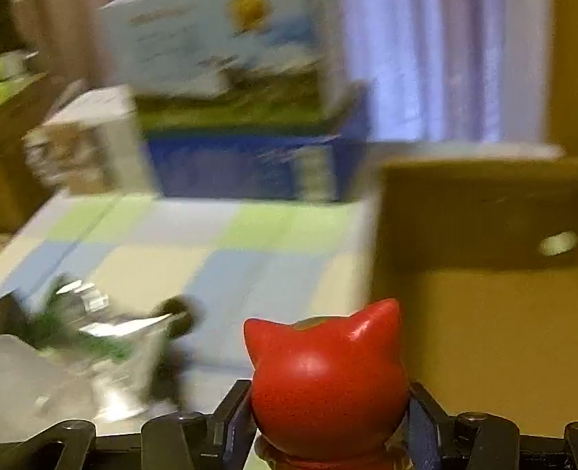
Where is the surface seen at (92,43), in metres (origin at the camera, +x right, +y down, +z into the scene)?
(-0.754, -0.733, 1.755)

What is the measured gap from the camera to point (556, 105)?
656 mm

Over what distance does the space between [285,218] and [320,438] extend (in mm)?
526

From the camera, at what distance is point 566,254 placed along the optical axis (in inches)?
18.19

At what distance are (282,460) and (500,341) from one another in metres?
0.353

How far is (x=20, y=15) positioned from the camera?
178.1 cm

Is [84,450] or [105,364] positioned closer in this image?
[84,450]

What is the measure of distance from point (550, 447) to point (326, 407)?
2.07 inches

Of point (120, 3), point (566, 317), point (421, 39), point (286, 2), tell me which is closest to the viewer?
point (566, 317)

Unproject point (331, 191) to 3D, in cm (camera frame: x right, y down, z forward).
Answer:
(5.2, -5.4, 63.0)

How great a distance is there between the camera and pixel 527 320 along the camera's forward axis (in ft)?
1.413

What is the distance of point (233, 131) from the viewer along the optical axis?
0.631m

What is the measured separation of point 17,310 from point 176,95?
32.3 centimetres

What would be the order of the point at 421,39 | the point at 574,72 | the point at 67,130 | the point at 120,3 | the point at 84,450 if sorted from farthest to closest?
the point at 421,39 → the point at 67,130 → the point at 574,72 → the point at 120,3 → the point at 84,450

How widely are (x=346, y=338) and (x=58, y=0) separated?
2040mm

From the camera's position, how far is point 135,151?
2.311ft

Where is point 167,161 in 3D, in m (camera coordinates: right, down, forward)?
(-0.167, -0.102, 0.686)

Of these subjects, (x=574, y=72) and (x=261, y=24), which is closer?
(x=261, y=24)

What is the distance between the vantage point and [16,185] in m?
1.279

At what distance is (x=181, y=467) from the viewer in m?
0.076

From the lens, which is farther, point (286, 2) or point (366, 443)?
point (286, 2)

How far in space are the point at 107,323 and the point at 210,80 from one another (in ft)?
1.019

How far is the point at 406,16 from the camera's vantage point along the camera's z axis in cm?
140.3
